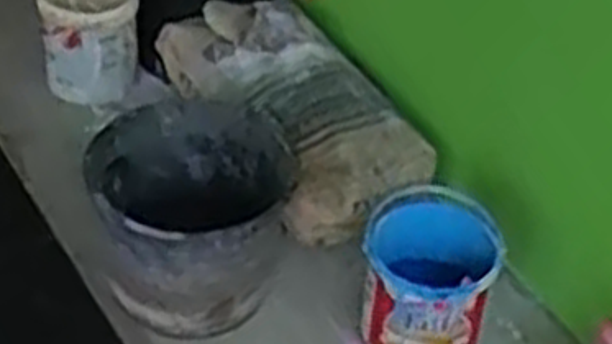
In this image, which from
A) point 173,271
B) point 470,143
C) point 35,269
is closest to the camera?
point 173,271

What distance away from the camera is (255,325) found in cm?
183.3

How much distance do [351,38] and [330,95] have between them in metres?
0.30

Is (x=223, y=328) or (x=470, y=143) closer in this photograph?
(x=223, y=328)

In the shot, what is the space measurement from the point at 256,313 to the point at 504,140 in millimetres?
550

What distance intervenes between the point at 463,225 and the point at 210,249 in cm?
38.2

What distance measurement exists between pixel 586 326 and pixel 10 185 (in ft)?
3.08

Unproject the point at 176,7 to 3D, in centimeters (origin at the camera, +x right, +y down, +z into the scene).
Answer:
(-22.9, -29.2, 219.0)

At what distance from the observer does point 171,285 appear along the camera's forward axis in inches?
66.93

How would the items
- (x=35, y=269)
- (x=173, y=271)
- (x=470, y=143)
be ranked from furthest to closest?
(x=470, y=143), (x=35, y=269), (x=173, y=271)

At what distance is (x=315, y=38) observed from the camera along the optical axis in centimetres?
210.5

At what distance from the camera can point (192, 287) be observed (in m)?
1.71

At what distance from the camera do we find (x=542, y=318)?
192.2cm

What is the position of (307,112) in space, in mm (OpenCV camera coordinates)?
(2, -97, 2024)

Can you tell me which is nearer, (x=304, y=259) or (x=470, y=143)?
(x=304, y=259)

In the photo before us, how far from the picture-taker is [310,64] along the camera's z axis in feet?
6.73

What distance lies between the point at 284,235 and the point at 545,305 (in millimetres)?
415

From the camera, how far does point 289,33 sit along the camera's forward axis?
6.972ft

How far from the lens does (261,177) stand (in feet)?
6.10

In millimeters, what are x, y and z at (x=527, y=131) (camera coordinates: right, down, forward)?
(364, -66, 2091)

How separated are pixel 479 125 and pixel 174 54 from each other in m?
0.55

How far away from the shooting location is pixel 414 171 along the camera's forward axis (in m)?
2.00

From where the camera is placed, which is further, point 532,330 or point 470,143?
point 470,143
